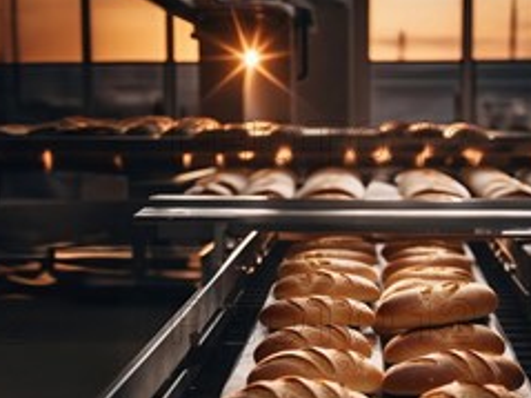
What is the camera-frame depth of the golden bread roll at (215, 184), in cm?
277.4
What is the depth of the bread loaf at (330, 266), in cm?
245.5
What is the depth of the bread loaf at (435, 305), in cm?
206.2
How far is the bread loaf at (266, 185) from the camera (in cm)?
286.1
